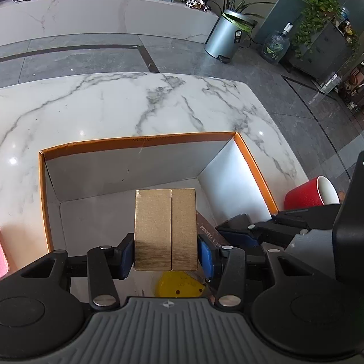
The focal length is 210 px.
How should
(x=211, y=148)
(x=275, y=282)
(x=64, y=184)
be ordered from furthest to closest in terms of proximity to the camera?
(x=211, y=148), (x=64, y=184), (x=275, y=282)

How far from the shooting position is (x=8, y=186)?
0.669ft

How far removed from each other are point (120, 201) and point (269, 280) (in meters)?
0.205

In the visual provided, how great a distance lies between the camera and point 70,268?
0.081m

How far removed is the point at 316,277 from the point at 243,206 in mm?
175

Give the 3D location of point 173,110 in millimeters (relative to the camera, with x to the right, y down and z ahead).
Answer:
(-15, -129, 367)

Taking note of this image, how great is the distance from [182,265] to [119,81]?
358 millimetres

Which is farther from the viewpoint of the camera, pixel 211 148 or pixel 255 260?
pixel 211 148

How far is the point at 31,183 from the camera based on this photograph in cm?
22.0

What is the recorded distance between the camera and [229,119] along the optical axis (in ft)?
1.363

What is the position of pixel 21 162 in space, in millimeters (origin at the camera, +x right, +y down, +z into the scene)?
(-214, -28, 225)

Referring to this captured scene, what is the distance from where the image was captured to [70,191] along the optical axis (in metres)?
0.204

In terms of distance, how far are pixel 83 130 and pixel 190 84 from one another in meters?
0.262

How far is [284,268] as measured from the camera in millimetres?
81

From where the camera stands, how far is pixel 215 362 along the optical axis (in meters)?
0.035

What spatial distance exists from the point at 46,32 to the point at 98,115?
4.627 feet

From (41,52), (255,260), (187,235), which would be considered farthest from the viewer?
(41,52)

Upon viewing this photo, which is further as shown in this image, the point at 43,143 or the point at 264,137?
the point at 264,137

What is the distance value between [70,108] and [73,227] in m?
0.196

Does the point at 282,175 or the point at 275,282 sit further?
the point at 282,175

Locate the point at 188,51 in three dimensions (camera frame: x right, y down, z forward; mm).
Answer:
(62, -982, 1381)

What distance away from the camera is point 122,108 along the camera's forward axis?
1.070 ft

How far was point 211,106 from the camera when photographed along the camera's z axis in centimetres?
41.5
